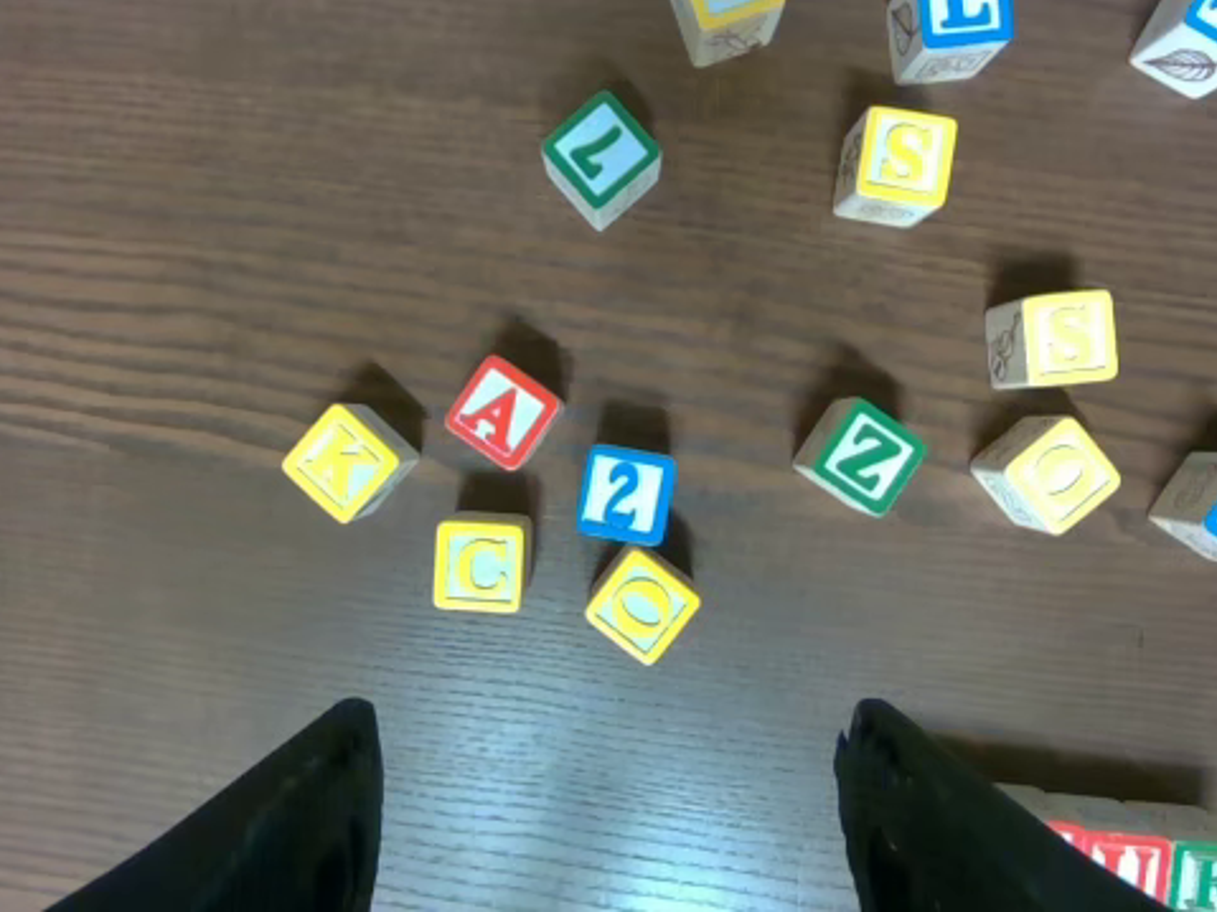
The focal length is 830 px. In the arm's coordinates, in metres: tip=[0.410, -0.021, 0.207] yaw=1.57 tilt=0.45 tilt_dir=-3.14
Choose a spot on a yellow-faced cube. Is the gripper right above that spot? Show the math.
Yellow-faced cube: pixel (644, 603)
Going straight down, the gripper lands at: (600, 541)
Offset right in the image ≈ 0.015 m
Offset up in the image ≈ -0.017 m
Image right, in the arm's axes = (cos(yaw), sin(yaw)) = (cos(1.57), sin(1.57)) = (0.001, 1.000)
Image up, in the arm's axes = (-sin(yaw), cos(yaw)) = (-1.000, 0.001)
Move = offset right × image right + offset up × image up = 0.015 × (0.001, 1.000) + (-0.017) × (-1.000, 0.001) = (0.017, 0.015) m
New position = tip + move = (0.410, -0.021) + (0.017, 0.015) = (0.427, -0.006) m
Length of the move = √(0.017² + 0.015²) = 0.023 m
Lined up (within 0.02 m)? 0.023 ≥ 0.02, so no
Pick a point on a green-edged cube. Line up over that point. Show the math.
Green-edged cube: pixel (860, 458)
Going straight down, the gripper lands at: (600, 541)
Offset right in the image ≈ 0.086 m
Offset up in the image ≈ 0.032 m
Image right, in the arm's axes = (cos(yaw), sin(yaw)) = (cos(1.57), sin(1.57)) = (0.001, 1.000)
Image up, in the arm's axes = (-sin(yaw), cos(yaw)) = (-1.000, 0.001)
Move = offset right × image right + offset up × image up = 0.086 × (0.001, 1.000) + 0.032 × (-1.000, 0.001) = (-0.032, 0.086) m
New position = tip + move = (0.410, -0.021) + (-0.032, 0.086) = (0.378, 0.065) m
Length of the move = √((-0.032)² + 0.086²) = 0.092 m
Lined up before the move (within 0.02 m)? 0.092 ≥ 0.02, so no
